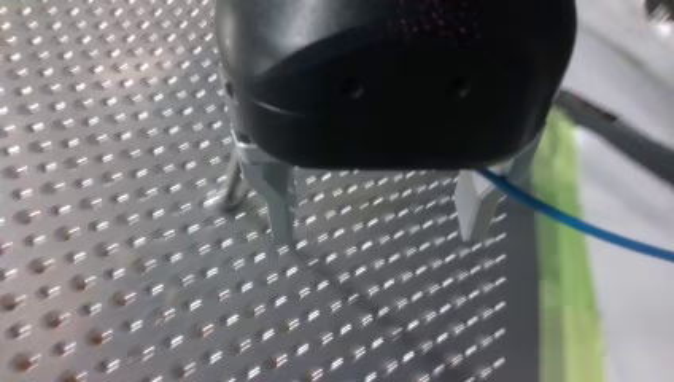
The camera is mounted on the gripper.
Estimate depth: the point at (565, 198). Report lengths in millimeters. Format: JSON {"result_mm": 422}
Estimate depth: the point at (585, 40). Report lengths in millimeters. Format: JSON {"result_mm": 664}
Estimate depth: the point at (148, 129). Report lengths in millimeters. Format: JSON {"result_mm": 295}
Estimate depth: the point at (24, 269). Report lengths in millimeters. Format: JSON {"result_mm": 222}
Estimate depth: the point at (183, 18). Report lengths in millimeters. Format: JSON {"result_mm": 366}
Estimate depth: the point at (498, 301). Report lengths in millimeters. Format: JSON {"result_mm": 323}
